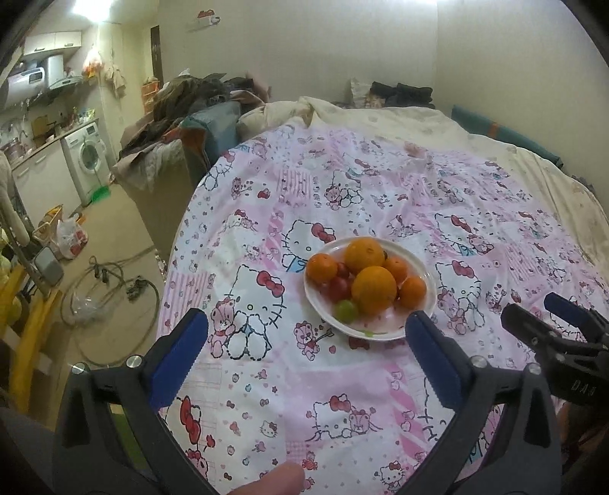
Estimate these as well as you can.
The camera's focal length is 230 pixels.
Give me the range from the camera to the surface at (414, 289). (Unit: cm) Roughly is fine. around 30 cm
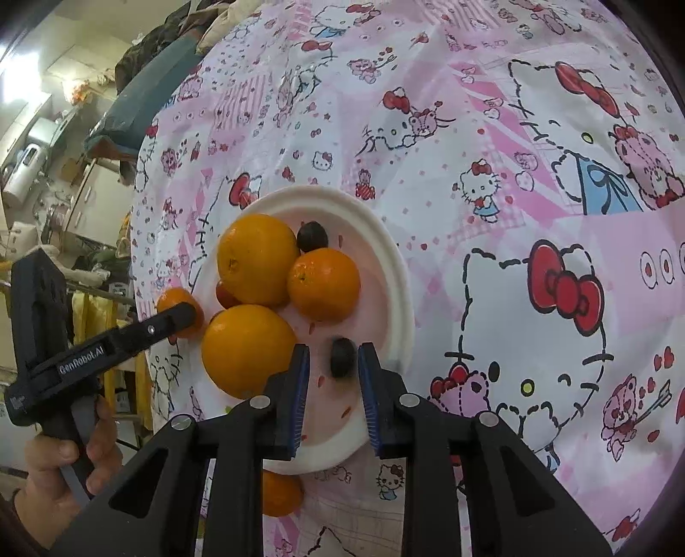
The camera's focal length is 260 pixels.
Give me the range from the camera to the surface at (349, 289). (Unit: cm) Roughly is fine. around 15 cm
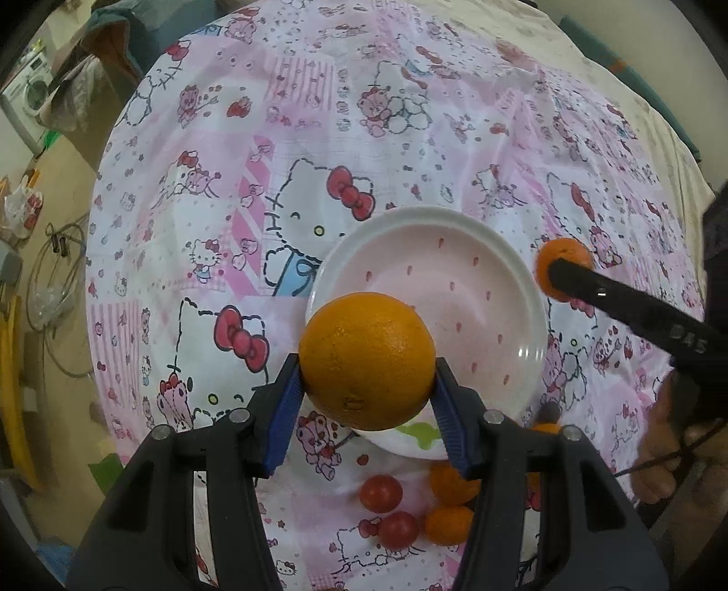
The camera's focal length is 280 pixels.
Give me the range from the camera to the surface at (487, 286). (Unit: cm) Roughly is fine. around 24 cm
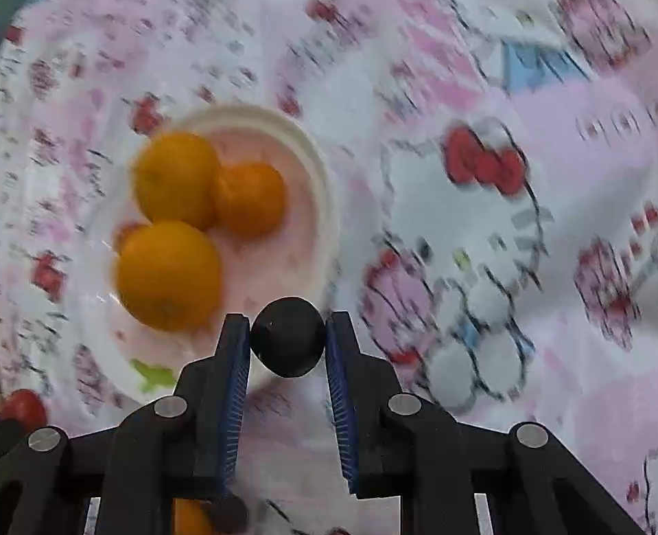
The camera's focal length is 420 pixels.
Give me the range from the camera to the surface at (514, 408). (Unit: cm) Roughly is fine. around 17 cm
